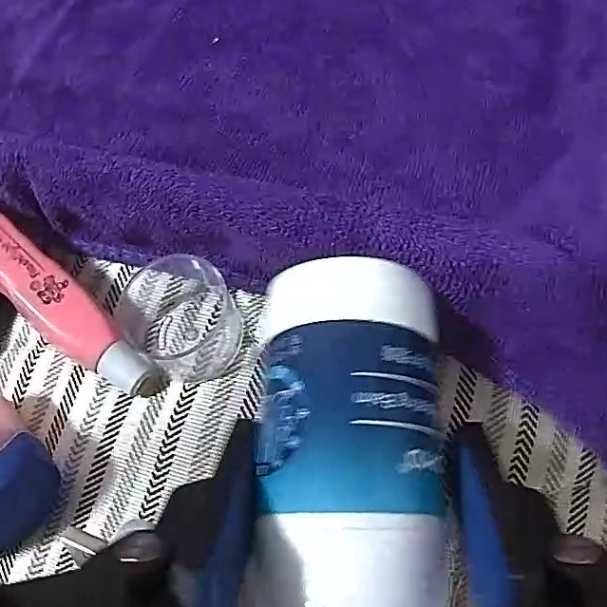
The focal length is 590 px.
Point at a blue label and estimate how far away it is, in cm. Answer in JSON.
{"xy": [349, 438], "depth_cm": 9.6}
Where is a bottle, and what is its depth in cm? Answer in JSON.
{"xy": [349, 554], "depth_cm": 8.7}
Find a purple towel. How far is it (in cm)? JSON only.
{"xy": [259, 65], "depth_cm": 18.9}
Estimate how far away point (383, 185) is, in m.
0.161
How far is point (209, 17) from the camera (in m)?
0.205
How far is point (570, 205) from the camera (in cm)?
12.3
